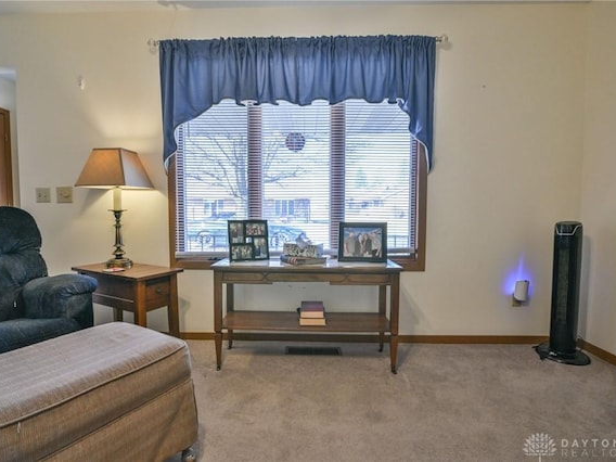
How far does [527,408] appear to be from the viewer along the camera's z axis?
1.77 metres

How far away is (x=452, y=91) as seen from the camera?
2.50 metres

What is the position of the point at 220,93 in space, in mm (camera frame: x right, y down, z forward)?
(-642, -1007, 2417)

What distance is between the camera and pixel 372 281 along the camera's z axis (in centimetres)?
210

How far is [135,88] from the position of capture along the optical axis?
2.50 m

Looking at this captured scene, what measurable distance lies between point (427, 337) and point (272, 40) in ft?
8.25

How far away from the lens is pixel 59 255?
2.59 m

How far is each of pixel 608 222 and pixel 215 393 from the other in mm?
2799

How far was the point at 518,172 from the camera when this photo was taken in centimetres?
255

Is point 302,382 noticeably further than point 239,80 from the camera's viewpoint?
No

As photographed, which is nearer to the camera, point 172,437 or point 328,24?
point 172,437

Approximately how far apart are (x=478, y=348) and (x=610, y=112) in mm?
1871

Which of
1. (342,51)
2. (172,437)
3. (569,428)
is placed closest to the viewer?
(172,437)

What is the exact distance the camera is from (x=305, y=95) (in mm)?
2432

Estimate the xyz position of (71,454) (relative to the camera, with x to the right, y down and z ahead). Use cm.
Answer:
(-72, 68, 99)

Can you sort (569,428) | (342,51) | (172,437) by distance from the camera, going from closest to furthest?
(172,437) → (569,428) → (342,51)

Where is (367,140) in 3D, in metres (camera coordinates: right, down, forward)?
(0.46, -0.70, 2.59)

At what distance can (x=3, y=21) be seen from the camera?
2.48 meters

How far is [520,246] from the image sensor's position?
2.58m

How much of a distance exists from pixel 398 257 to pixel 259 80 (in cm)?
169

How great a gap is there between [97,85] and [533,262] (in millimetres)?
3602

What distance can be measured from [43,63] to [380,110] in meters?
2.62

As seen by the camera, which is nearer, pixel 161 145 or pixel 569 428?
pixel 569 428
